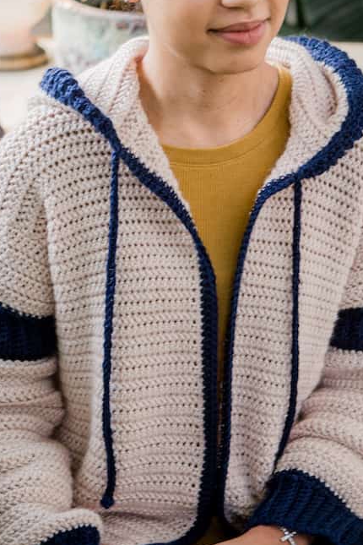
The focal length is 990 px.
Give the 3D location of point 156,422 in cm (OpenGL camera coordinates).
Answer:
(-3, -16, -105)

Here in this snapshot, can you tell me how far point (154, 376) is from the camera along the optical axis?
103cm

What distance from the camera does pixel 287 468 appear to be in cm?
106

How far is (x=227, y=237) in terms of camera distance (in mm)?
1039

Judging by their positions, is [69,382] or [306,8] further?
[306,8]

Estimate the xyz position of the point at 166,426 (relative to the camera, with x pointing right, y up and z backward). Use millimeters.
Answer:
(-15, -159, -1054)

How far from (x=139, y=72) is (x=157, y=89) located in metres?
0.04

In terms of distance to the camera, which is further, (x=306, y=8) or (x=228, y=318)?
(x=306, y=8)

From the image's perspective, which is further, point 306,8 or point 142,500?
point 306,8

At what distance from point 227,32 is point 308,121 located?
16cm

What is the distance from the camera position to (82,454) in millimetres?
1101

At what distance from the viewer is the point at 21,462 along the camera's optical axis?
3.36 feet

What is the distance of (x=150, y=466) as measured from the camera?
106 centimetres

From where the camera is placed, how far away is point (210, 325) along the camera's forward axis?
3.34ft

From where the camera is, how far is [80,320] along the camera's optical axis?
3.37ft

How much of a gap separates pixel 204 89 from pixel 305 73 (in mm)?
138

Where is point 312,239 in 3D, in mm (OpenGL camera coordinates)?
(137, 34, -1033)

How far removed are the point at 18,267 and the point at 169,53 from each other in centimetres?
26

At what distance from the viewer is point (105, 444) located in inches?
41.1

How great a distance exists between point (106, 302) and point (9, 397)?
15 cm

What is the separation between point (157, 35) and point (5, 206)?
0.23 m
